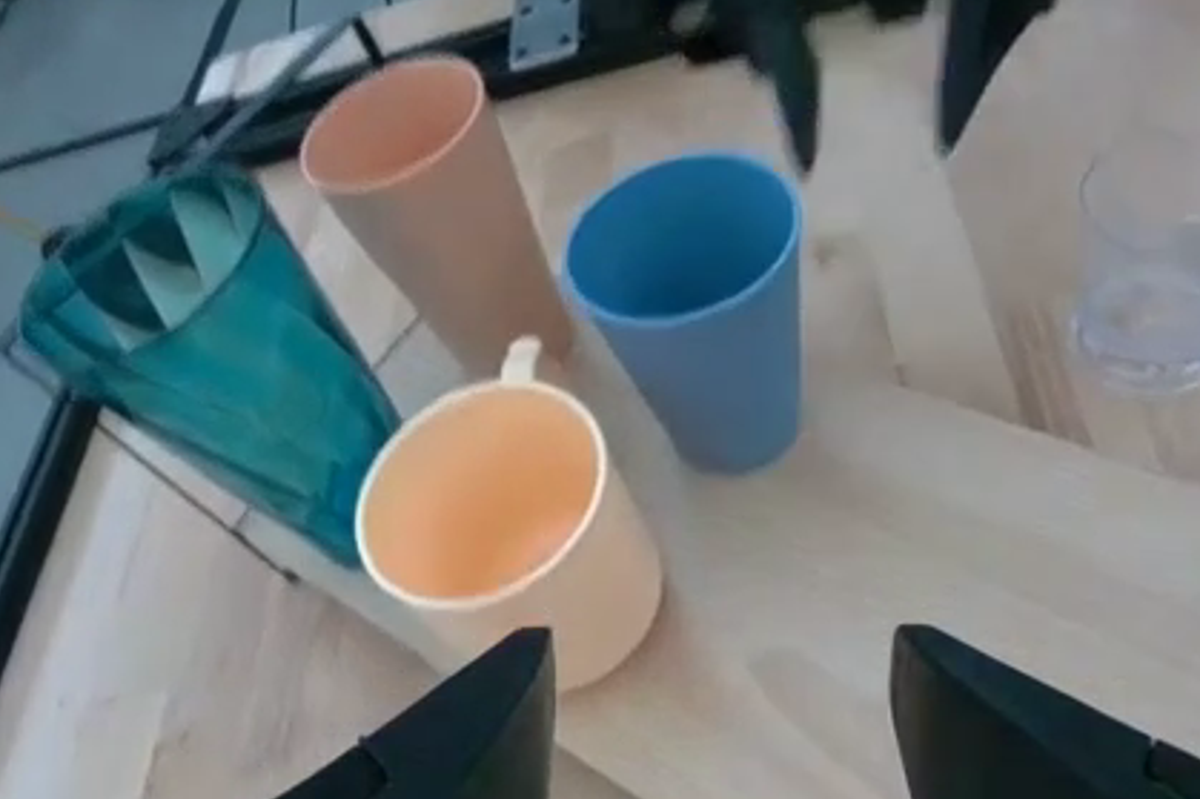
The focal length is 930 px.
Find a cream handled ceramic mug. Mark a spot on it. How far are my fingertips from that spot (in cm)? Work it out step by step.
Where the fingertips would meet: at (729, 675), depth ~ 11.0 cm
Cream handled ceramic mug: at (505, 545), depth ~ 35.0 cm
Forward = object depth - fingertip depth = 35.0 - 11.0 = 24.0 cm
Right of the fingertips ~ -6.2 cm
Down from the fingertips ~ -0.7 cm
Straight-line distance = sqrt(forward**2 + right**2 + down**2) = sqrt(24.0**2 + (-6.2)**2 + (-0.7)**2) = 24.8 cm
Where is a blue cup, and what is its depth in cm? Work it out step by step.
Pixel: (683, 247)
Edges: (683, 156), (683, 456)
Apparent size = 456 - 156 = 300 px
True size ~ 11.0 cm
Depth = focal length * true size / apparent size = 930 * 11.0 / 300 = 34.1 cm
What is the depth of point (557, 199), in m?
0.576
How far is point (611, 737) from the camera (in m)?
0.330
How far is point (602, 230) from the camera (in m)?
0.330
